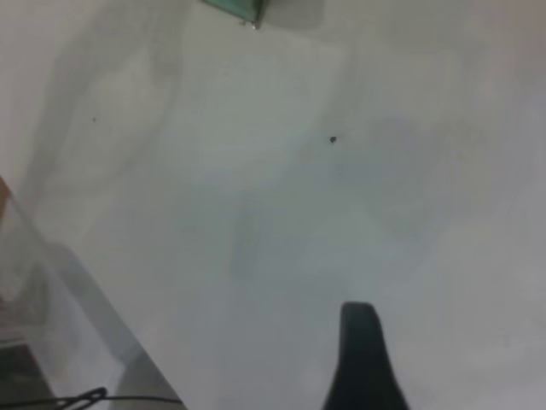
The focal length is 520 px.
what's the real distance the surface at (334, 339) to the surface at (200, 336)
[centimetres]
12.6 cm
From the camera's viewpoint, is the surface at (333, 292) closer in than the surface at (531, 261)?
No
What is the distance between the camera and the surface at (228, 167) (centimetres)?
38.3 cm
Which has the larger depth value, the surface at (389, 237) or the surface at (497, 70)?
The surface at (389, 237)
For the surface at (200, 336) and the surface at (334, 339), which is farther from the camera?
The surface at (200, 336)
